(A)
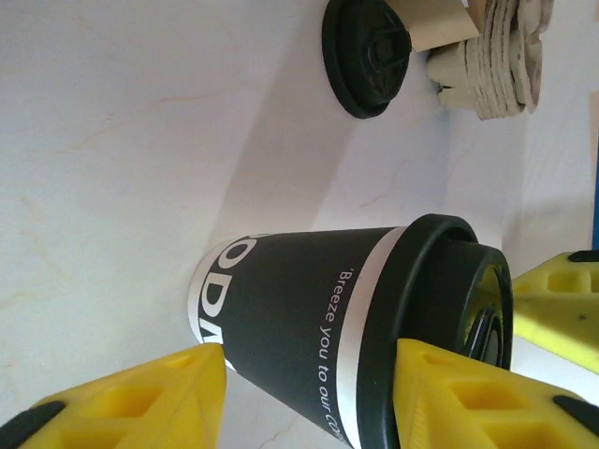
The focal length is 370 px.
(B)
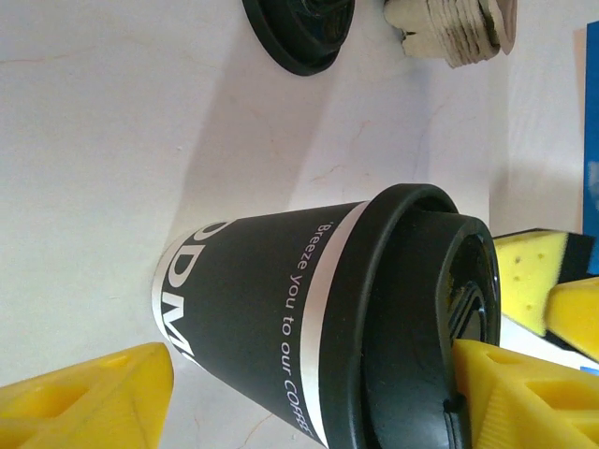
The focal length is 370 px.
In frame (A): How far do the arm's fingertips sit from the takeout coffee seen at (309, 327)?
0.7 inches

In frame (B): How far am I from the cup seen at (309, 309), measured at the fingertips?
0.6 inches

